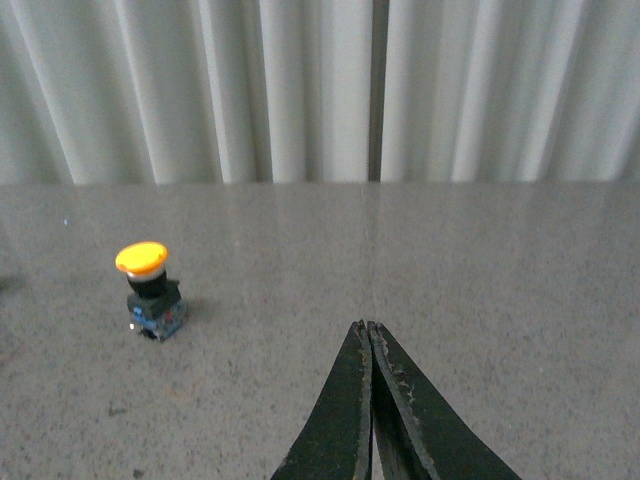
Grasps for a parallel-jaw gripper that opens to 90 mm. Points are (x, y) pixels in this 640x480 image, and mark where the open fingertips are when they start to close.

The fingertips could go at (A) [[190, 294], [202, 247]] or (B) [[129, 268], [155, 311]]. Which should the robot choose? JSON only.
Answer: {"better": "B", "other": "slips"}

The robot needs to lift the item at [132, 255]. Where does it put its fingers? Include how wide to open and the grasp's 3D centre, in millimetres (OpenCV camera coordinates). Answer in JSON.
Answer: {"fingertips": [[111, 296], [188, 276]], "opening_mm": 59, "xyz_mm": [-137, 33, 320]}

